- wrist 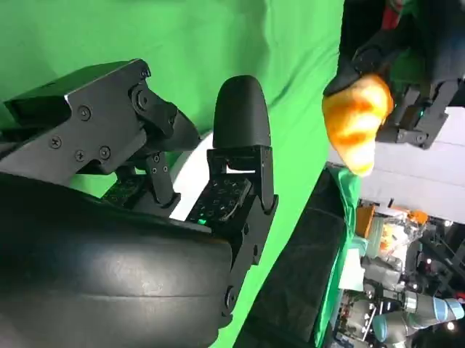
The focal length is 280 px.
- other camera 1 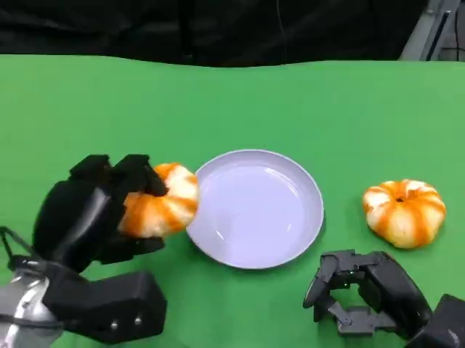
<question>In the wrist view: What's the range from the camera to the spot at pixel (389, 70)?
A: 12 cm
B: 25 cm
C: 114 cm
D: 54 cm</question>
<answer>B</answer>
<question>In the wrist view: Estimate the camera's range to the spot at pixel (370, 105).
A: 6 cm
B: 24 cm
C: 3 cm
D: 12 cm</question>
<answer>B</answer>
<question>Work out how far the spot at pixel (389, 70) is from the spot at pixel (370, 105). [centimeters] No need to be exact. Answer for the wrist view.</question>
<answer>4 cm.</answer>
